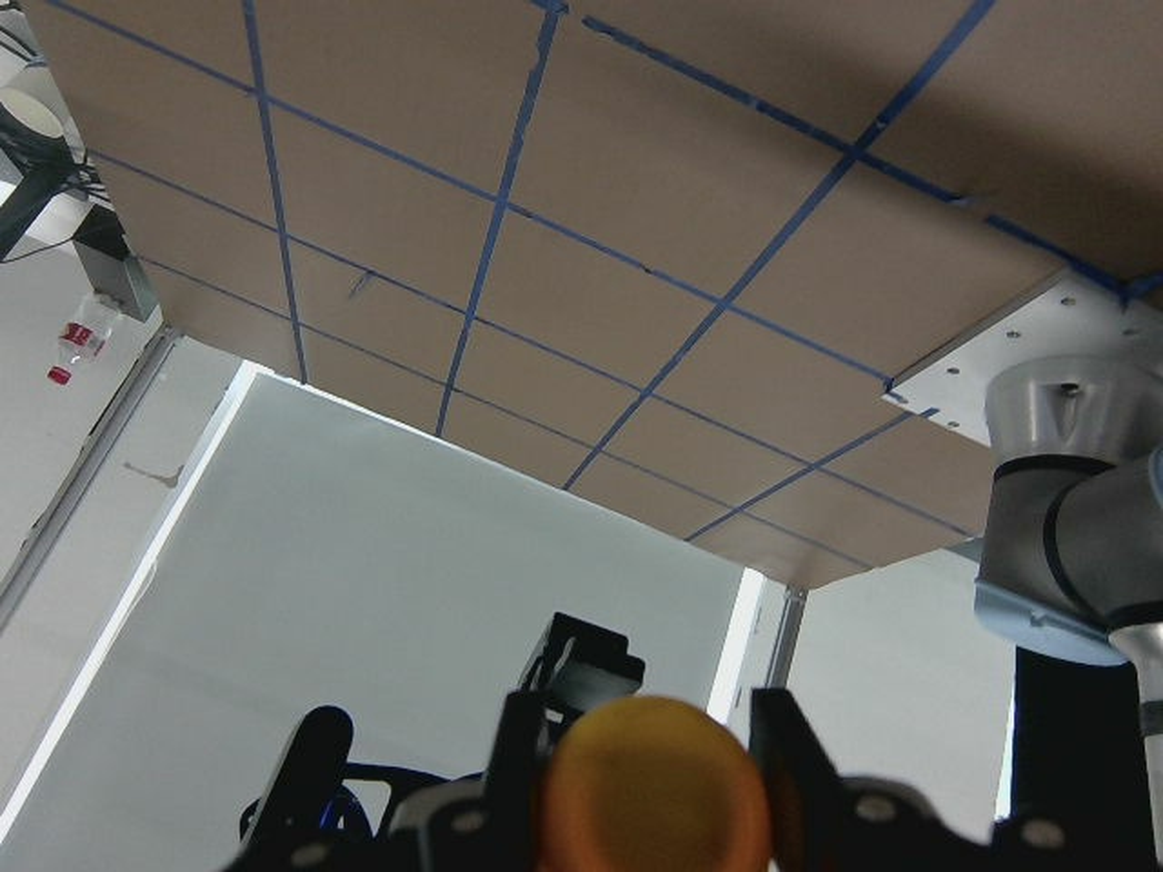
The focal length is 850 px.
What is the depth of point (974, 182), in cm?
60.6
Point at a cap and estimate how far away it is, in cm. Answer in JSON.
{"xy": [655, 791], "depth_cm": 13.4}
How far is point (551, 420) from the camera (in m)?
1.23
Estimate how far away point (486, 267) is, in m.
0.92
